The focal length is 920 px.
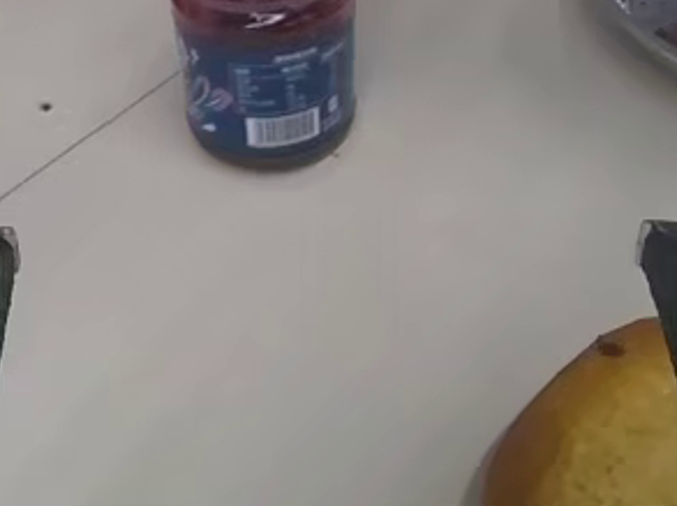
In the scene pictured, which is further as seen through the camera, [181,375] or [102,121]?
[102,121]

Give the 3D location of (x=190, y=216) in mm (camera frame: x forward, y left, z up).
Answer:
(297, 48, 12)

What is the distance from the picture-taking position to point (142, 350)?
0.867 feet

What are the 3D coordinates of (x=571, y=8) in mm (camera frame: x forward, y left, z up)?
(368, -93, 98)

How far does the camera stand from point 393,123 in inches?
12.76

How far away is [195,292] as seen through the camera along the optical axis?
27.7 cm

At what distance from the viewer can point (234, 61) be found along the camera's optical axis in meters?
0.270

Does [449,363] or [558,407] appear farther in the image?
[449,363]

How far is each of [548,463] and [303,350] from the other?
7.6 cm

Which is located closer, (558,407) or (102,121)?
(558,407)

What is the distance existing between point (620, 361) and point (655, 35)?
5.37 inches

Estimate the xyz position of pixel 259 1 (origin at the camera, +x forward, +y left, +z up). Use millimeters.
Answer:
(257, 22, 72)

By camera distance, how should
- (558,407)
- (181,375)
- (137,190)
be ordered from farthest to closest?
(137,190)
(181,375)
(558,407)

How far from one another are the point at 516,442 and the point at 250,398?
0.072 meters

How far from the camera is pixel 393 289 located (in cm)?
27.8

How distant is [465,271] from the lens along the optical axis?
282mm

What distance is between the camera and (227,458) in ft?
0.795

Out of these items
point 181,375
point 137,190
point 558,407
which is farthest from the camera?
point 137,190

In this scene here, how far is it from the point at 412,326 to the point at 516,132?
91 mm

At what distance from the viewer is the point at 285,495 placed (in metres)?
0.236

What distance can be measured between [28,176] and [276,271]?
9.7 cm

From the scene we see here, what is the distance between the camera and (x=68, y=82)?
13.45 inches

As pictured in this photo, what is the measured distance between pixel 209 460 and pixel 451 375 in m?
0.069
